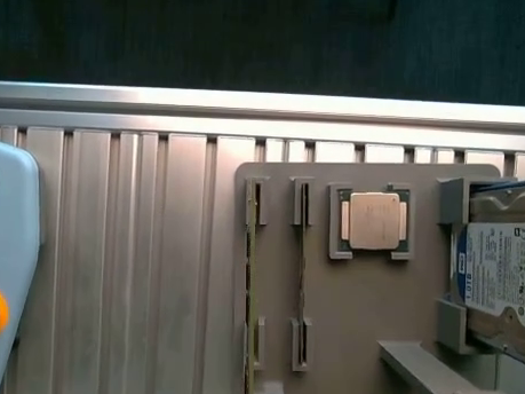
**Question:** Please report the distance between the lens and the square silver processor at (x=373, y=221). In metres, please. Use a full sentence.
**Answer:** Looking through the camera, the square silver processor at (x=373, y=221) is about 0.343m away.

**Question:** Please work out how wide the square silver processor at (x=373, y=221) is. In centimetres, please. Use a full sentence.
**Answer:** The real width of the square silver processor at (x=373, y=221) is roughly 5.0cm.

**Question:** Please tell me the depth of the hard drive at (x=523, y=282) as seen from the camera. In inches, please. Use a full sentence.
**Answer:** Looking through the camera, the hard drive at (x=523, y=282) is about 10.1in away.

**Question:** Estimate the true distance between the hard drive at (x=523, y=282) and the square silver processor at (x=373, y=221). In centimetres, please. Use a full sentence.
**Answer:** The distance of the hard drive at (x=523, y=282) from the square silver processor at (x=373, y=221) is about 11.2cm.

